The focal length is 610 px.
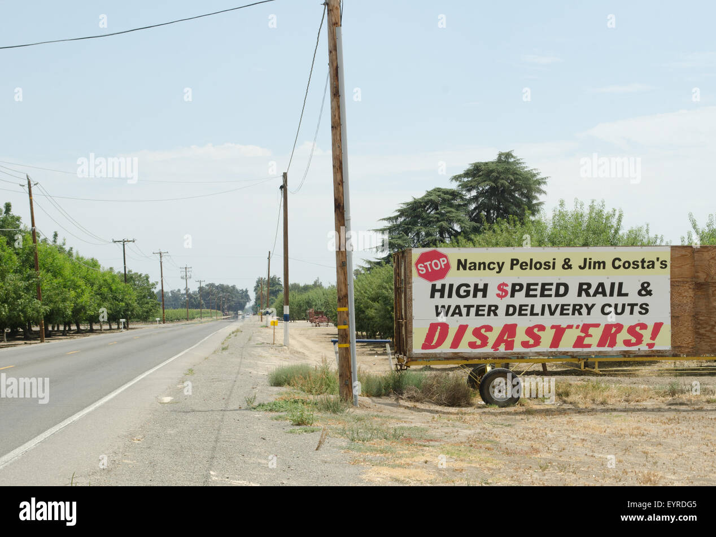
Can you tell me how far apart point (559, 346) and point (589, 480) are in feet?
25.8

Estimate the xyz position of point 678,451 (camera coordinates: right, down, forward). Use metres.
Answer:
(4.90, 2.80, 9.37)

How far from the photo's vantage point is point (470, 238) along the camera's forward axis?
4512 centimetres

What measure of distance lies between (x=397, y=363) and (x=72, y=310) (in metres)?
53.9

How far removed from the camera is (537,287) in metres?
15.0

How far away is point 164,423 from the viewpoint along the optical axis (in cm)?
1036

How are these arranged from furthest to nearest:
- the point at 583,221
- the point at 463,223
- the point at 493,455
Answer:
the point at 463,223
the point at 583,221
the point at 493,455

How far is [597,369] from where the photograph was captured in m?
15.1

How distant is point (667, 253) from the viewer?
1501 cm

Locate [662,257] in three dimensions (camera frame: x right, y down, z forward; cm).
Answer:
(744, -28, 1498)

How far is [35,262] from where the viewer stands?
140ft

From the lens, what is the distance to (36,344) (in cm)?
3828

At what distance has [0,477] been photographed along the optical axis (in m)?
6.72

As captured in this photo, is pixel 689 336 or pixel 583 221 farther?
pixel 583 221

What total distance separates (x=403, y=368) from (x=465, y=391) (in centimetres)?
165

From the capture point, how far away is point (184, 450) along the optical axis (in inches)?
322

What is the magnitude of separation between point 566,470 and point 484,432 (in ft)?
10.2

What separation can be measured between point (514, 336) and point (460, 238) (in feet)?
88.5

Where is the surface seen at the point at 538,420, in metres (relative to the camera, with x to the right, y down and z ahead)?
(3.74, 3.14, 12.66)
